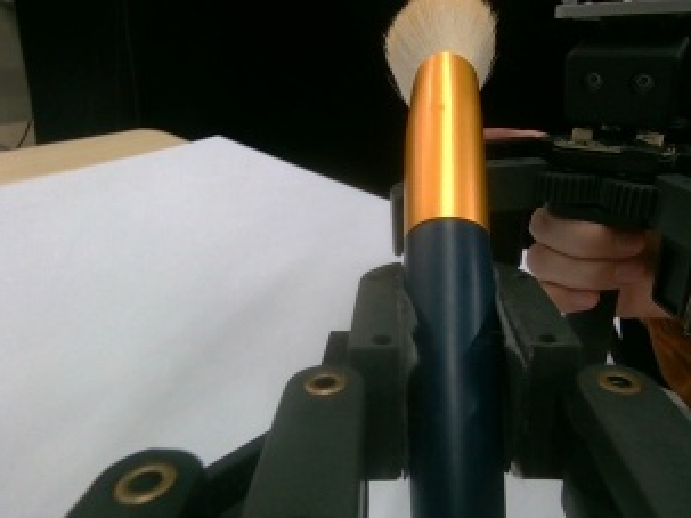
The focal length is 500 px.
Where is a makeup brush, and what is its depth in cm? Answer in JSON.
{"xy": [439, 44], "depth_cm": 10.6}
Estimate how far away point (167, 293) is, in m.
0.323
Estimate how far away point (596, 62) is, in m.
0.203
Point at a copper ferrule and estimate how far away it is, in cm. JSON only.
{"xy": [445, 170], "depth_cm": 9.0}
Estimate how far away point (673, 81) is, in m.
0.191
